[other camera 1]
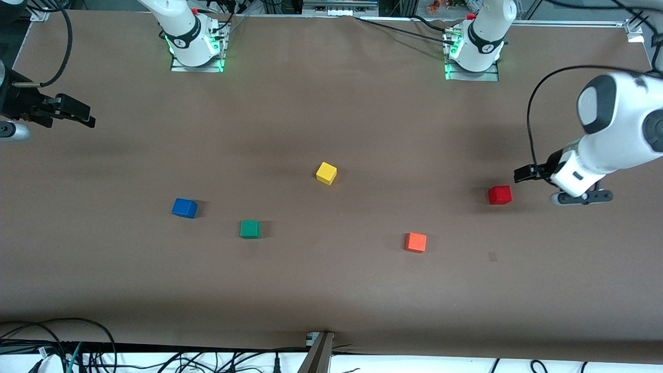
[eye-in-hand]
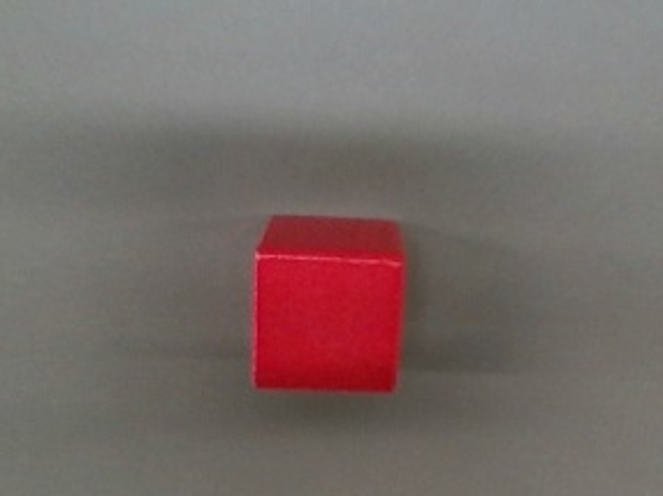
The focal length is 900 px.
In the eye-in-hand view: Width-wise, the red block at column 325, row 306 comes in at 50 millimetres.
